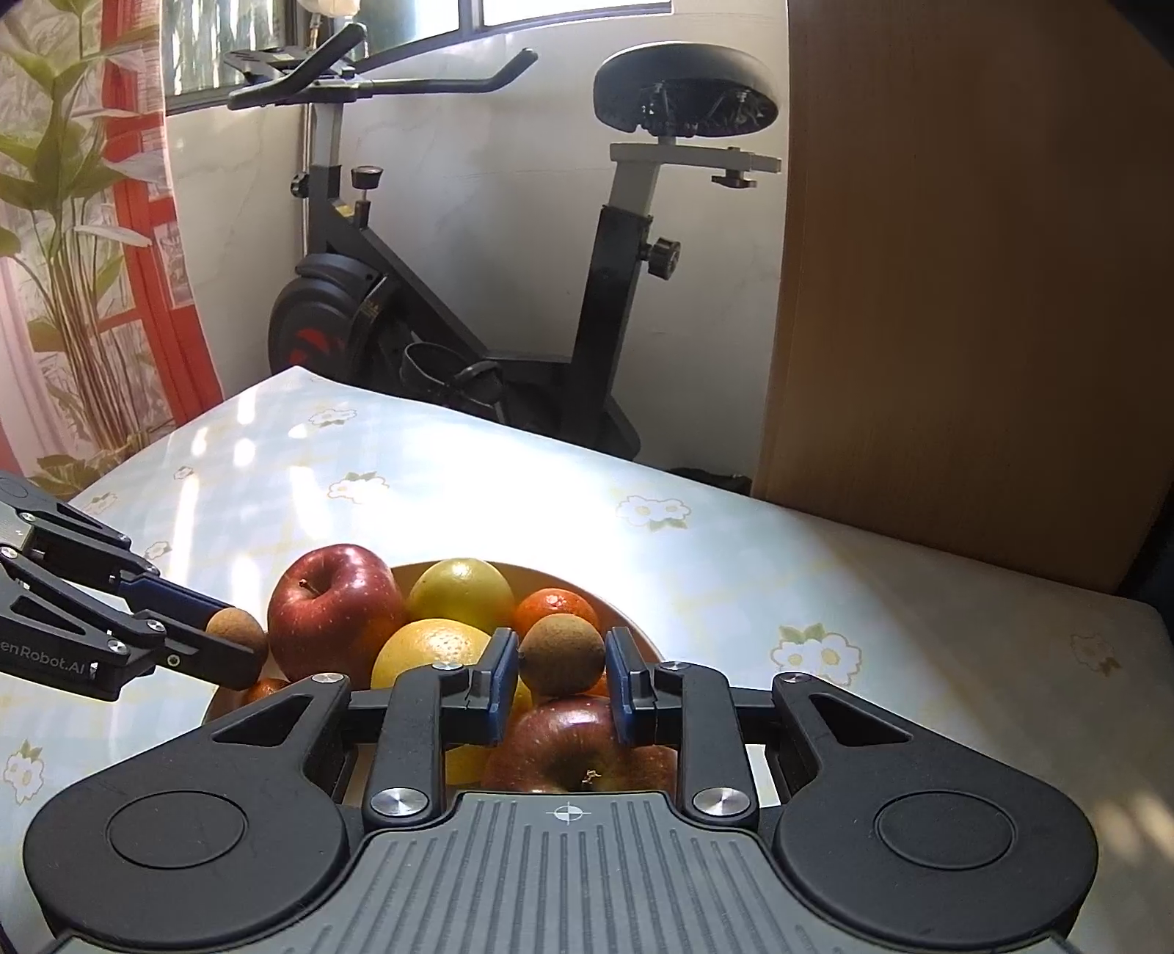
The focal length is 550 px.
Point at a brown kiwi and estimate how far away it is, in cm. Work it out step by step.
Position in the image: (560, 657)
Edges: (561, 613), (561, 696)
Size in pixels = 696 - 613 = 83 px
Real size ~ 2.3 cm
Distance from the camera = focal length * real size / size in pixels = 550 * 2.3 / 83 = 15.2 cm
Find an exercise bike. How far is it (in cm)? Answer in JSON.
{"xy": [356, 316], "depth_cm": 86.7}
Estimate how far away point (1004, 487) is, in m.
0.273
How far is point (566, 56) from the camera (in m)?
0.731
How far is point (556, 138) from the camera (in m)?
0.842
